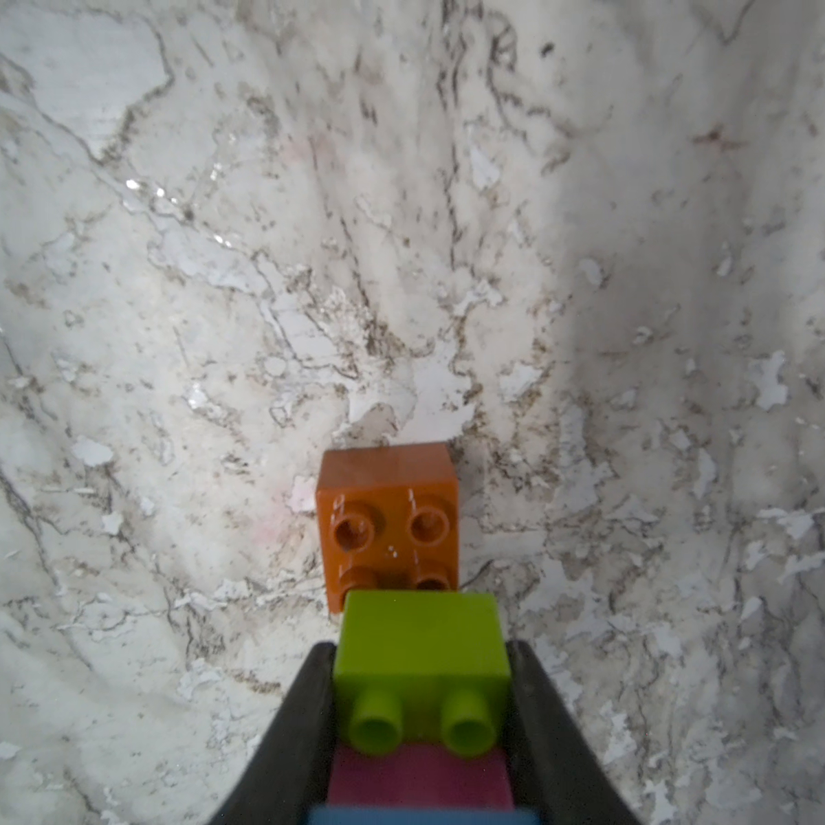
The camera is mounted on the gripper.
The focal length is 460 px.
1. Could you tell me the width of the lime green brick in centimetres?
about 3.1 centimetres
